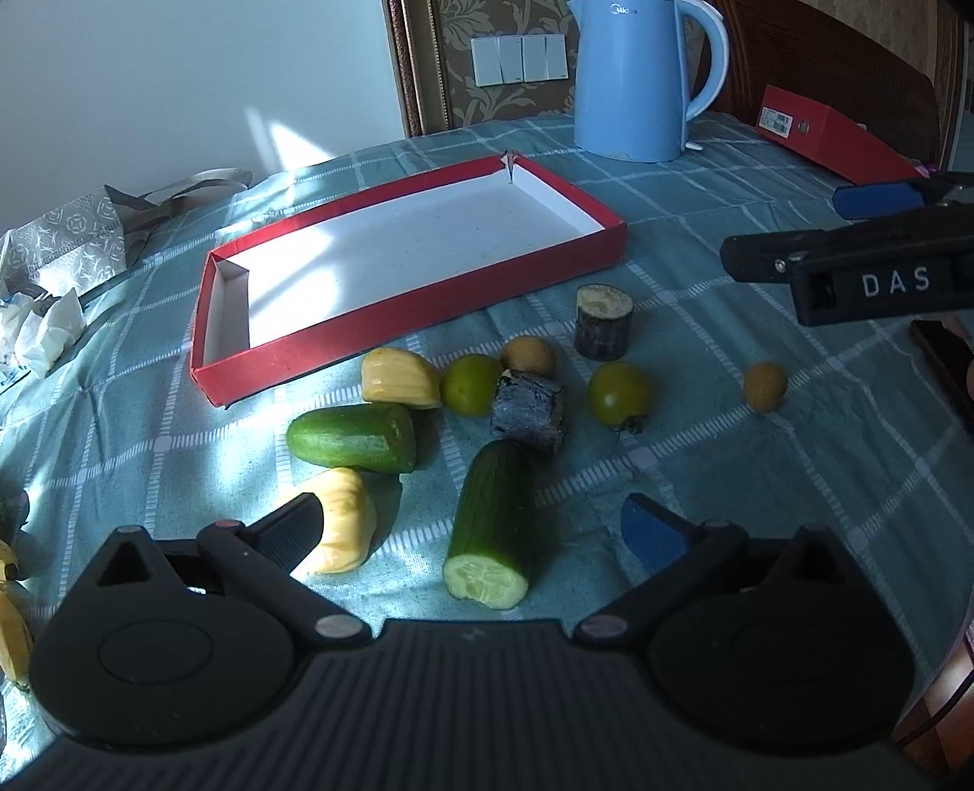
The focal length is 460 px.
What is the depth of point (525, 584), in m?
0.160
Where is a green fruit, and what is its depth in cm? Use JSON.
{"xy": [468, 386], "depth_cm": 22.3}
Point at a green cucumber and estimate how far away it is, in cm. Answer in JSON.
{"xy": [373, 437], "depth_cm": 20.5}
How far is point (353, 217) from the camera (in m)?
0.400
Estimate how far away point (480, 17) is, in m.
0.558
